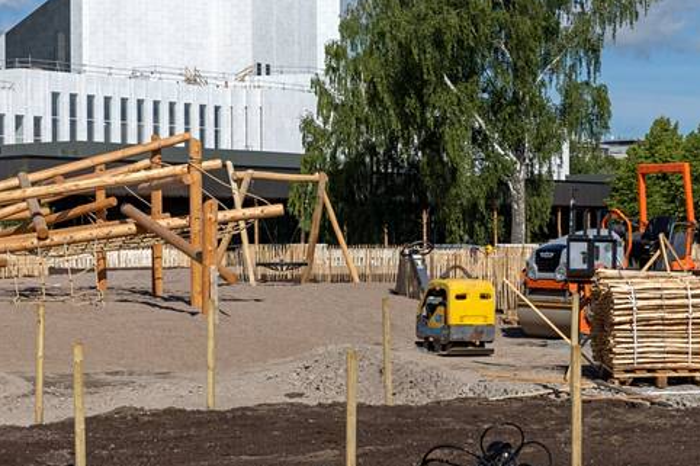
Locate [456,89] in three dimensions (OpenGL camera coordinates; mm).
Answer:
(3354, 4521, -47886)

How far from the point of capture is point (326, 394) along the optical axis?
64.2ft

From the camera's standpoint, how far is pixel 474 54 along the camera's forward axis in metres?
48.2

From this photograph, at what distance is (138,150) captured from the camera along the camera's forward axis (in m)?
33.3

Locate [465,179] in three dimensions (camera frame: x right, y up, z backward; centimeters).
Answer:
(365, 170, -4814)

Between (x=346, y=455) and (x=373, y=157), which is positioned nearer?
(x=346, y=455)

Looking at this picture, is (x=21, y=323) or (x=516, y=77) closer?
(x=21, y=323)

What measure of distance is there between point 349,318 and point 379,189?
2216 centimetres

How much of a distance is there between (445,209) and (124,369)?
27104mm

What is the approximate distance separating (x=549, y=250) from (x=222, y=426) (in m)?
14.8

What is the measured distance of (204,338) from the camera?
2716 cm

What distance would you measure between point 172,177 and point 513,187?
64.8 feet

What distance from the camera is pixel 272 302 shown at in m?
34.3

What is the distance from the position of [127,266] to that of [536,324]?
3201 centimetres

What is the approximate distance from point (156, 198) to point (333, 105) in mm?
18850

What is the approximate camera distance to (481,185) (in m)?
48.6

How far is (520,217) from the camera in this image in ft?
163

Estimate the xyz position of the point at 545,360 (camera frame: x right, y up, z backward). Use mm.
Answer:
(3049, -1998, -23665)

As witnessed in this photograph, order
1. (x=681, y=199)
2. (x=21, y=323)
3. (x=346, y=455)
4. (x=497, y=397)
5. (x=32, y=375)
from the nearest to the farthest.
(x=346, y=455) < (x=497, y=397) < (x=32, y=375) < (x=21, y=323) < (x=681, y=199)

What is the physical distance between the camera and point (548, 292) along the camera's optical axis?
93.7 ft

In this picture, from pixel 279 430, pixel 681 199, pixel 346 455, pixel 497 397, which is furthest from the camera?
pixel 681 199

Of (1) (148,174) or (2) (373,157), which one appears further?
(2) (373,157)

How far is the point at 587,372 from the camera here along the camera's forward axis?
21.6 metres
